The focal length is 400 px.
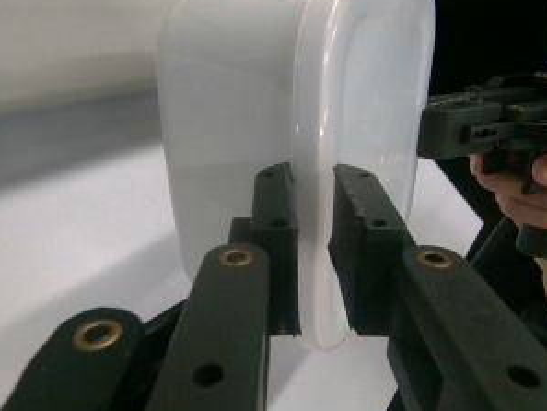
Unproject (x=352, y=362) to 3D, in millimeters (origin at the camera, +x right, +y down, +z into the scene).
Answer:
(58, 115, 291)

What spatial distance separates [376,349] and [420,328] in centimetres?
27.2

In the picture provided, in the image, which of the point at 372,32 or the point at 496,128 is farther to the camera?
the point at 496,128

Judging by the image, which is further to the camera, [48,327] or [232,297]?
[48,327]

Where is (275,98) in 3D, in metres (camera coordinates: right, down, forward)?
(0.001, -0.034, 0.126)

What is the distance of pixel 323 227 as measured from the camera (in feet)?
0.409

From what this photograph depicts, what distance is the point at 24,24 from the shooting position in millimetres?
252

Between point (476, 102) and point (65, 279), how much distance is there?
0.231 meters

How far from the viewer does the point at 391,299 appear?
0.083 meters

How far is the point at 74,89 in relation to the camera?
252 mm

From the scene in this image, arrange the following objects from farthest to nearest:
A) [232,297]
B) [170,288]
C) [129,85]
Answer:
[129,85] > [170,288] > [232,297]

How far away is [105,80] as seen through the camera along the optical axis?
0.269 m

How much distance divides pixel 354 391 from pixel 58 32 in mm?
315

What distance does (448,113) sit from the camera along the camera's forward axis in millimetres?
185

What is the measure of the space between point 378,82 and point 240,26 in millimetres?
66

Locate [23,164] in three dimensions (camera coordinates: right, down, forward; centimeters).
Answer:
(-13.7, -2.2, 22.3)

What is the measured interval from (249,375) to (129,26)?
0.319 meters

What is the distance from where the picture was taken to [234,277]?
0.229 ft

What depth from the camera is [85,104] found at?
0.266m

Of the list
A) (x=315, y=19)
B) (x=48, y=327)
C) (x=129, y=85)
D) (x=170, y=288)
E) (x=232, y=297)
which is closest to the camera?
(x=232, y=297)

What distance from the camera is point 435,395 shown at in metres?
0.064

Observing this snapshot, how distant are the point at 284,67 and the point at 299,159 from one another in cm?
2.8

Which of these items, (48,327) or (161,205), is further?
(161,205)
